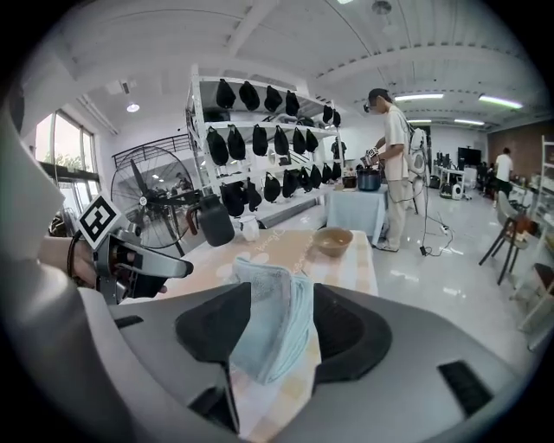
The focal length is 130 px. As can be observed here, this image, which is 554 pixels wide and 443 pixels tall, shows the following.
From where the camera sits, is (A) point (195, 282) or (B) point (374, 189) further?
(B) point (374, 189)

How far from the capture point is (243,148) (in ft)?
3.08

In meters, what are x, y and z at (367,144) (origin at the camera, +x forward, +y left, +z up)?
(3.985, -3.309, 2.818)

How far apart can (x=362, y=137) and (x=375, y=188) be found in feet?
14.58

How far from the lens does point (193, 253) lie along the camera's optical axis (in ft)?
1.72

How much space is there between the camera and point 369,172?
1214 millimetres

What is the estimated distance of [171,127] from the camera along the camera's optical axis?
3876mm

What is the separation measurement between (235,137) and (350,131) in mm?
5415

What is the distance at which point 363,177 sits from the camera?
1.29 meters

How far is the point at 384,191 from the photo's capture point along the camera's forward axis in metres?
1.16

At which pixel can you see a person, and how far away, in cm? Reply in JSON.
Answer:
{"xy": [394, 164], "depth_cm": 89.8}

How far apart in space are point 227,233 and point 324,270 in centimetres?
43.4

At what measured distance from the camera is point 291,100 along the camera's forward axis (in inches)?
42.28

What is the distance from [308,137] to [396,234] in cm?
147.2

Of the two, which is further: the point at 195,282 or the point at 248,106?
the point at 248,106

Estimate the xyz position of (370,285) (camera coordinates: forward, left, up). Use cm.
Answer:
(23.5, -20.1, -14.5)

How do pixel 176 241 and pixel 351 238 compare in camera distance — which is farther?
pixel 176 241

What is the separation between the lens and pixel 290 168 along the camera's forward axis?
1.30 metres
